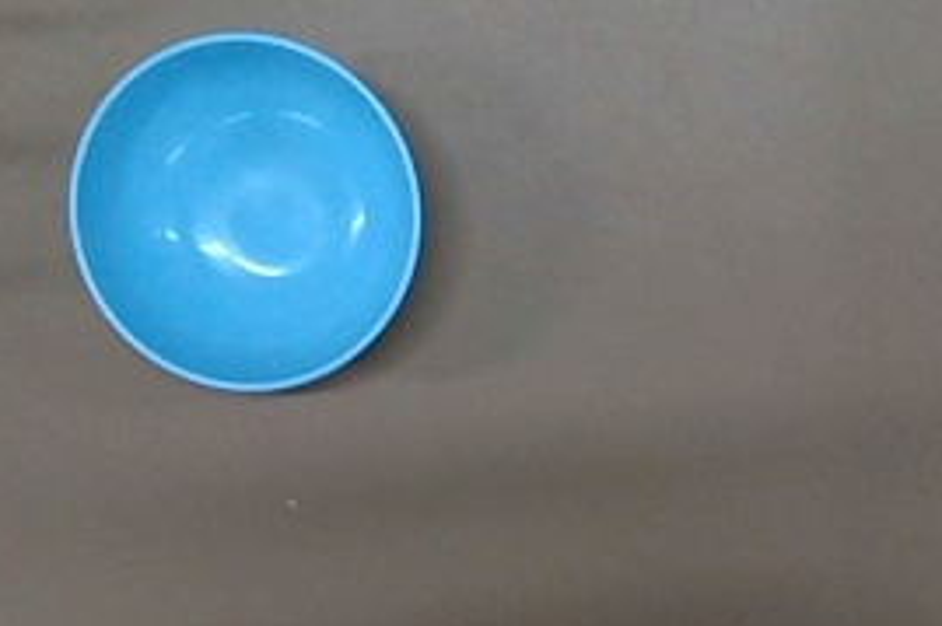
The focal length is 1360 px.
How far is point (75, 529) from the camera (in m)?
0.596
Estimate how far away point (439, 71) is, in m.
0.555
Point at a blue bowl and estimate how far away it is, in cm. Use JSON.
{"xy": [250, 204], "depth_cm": 55.5}
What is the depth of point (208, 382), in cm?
52.7
